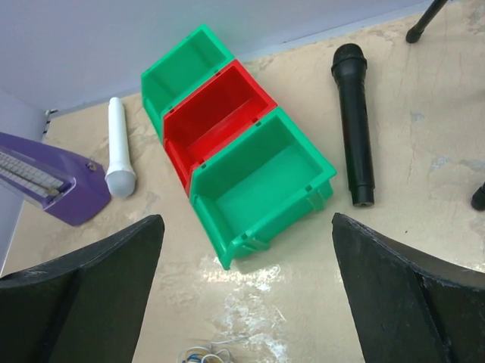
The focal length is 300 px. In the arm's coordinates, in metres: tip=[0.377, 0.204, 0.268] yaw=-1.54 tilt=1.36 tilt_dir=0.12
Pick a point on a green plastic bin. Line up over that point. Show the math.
Green plastic bin: pixel (267, 179)
Where the gripper would land: (331, 285)
Error right in the image: about -0.071 m
Error up in the image: about 0.149 m
Image right, in the arm's axes = (cos(yaw), sin(yaw)) = (cos(-1.54), sin(-1.54)) = (0.031, -1.000)
Image up, in the arm's axes = (-sin(yaw), cos(yaw)) = (1.000, 0.031)
Move = error right * image right + error up * image up = -0.071 * (0.031, -1.000) + 0.149 * (1.000, 0.031) = (0.147, 0.076) m
Target = tip + move = (0.377, 0.204) + (0.147, 0.076) = (0.524, 0.280) m
Length of the move = sqrt(0.147^2 + 0.076^2) = 0.165 m
Already lined up (within 0.02 m)? 0.165 >= 0.02, so no
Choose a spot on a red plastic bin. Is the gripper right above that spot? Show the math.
Red plastic bin: pixel (229, 102)
Where the gripper would land: (331, 285)
Error right in the image: about -0.118 m
Error up in the image: about 0.285 m
Image right, in the arm's axes = (cos(yaw), sin(yaw)) = (cos(-1.54), sin(-1.54)) = (0.031, -1.000)
Image up, in the arm's axes = (-sin(yaw), cos(yaw)) = (1.000, 0.031)
Move = error right * image right + error up * image up = -0.118 * (0.031, -1.000) + 0.285 * (1.000, 0.031) = (0.281, 0.127) m
Target = tip + move = (0.377, 0.204) + (0.281, 0.127) = (0.658, 0.331) m
Length of the move = sqrt(0.281^2 + 0.127^2) = 0.308 m
Lined up (within 0.02 m)? 0.308 >= 0.02, so no
